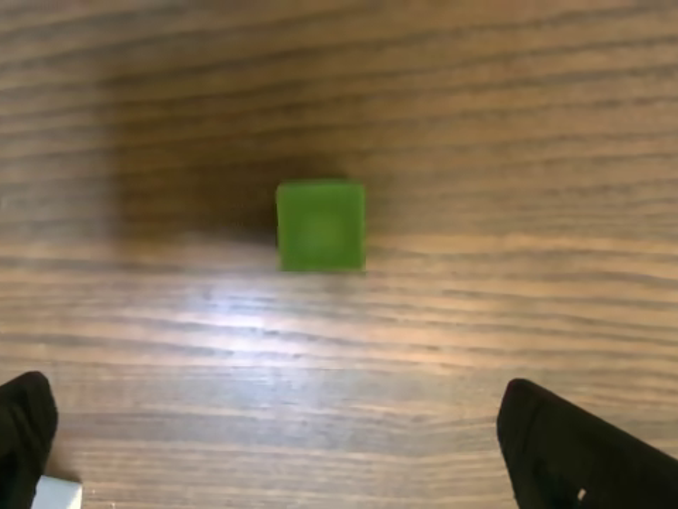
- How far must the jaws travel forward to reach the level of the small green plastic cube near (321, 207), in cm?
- Approximately 5.8 cm
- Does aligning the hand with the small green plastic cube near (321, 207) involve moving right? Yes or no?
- Yes
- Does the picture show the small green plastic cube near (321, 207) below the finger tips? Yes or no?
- No
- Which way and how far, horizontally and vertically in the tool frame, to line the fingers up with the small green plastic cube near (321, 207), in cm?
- Right 1.3 cm, then up 2.1 cm
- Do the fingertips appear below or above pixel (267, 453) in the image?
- Above
